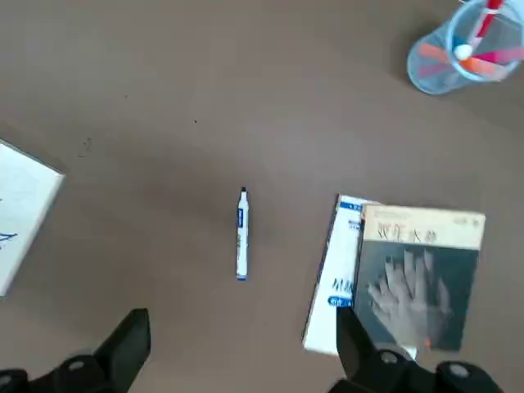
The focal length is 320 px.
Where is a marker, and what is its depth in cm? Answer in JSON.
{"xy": [242, 210], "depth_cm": 45.5}
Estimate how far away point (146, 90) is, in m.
0.444
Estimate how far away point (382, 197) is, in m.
0.464
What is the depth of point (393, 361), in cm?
9.2
